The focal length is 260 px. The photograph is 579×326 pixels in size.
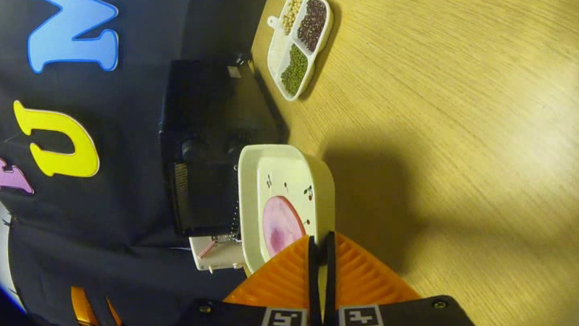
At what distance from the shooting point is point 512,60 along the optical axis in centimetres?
9.4

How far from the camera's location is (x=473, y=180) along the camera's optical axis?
5.21 inches

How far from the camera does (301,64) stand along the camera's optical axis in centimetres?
30.7

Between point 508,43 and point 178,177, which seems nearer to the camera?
point 508,43

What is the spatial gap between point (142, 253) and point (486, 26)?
47.19 inches

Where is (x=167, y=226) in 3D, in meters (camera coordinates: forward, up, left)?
(0.869, -0.284, 0.463)

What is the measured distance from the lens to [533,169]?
0.093m

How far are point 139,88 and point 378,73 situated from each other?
0.592 meters

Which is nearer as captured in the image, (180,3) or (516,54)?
(516,54)

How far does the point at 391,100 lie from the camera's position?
19.3 cm

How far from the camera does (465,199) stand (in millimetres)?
139

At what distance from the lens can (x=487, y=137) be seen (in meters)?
0.120

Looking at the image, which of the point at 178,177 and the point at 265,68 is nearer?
the point at 178,177

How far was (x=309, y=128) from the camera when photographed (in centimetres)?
32.9

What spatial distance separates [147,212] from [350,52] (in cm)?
88.9

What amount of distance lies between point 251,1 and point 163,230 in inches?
35.35

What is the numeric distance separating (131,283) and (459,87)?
1.371 meters

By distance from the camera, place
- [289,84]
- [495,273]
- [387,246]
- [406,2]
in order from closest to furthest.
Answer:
[495,273]
[406,2]
[387,246]
[289,84]

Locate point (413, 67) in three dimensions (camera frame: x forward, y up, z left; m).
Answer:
(0.167, 0.081, -0.094)

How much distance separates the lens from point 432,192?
16.5cm

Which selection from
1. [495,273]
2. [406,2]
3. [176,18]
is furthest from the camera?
[176,18]

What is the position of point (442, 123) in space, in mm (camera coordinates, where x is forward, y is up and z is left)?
(151, 28, -104)

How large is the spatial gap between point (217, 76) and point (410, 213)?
0.403 metres
